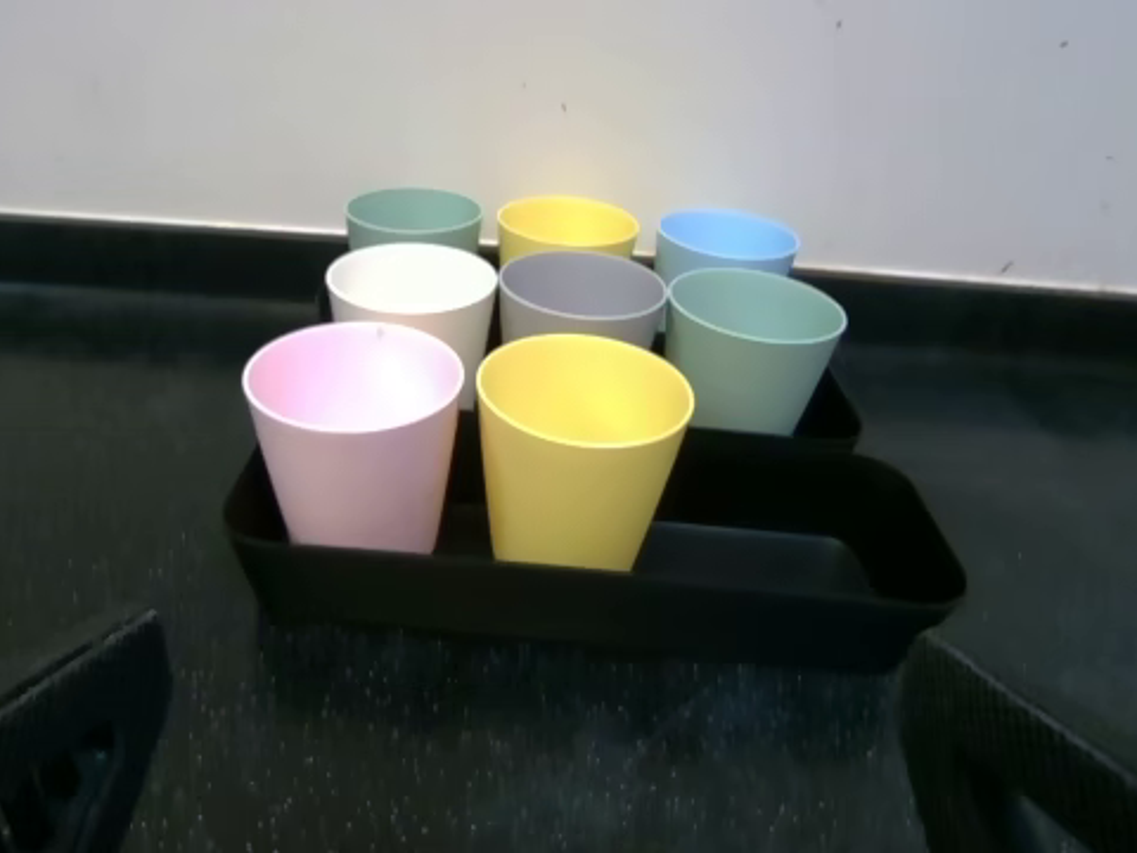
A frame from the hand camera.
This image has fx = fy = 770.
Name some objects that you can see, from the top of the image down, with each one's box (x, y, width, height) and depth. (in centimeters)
- green cup: [346, 187, 137, 67]; 45.2 cm
- yellow cup: [497, 197, 143, 66]; 45.0 cm
- blue cup: [654, 209, 147, 75]; 43.6 cm
- white cup: [327, 244, 170, 166]; 36.3 cm
- gray cup: [500, 251, 166, 97]; 37.1 cm
- green cup: [666, 268, 182, 168]; 31.1 cm
- black plastic tray: [315, 287, 547, 166]; 36.3 cm
- pink cup: [242, 322, 222, 230]; 30.0 cm
- yellow cup: [476, 334, 218, 237]; 30.8 cm
- black plastic tray: [225, 412, 739, 259]; 33.7 cm

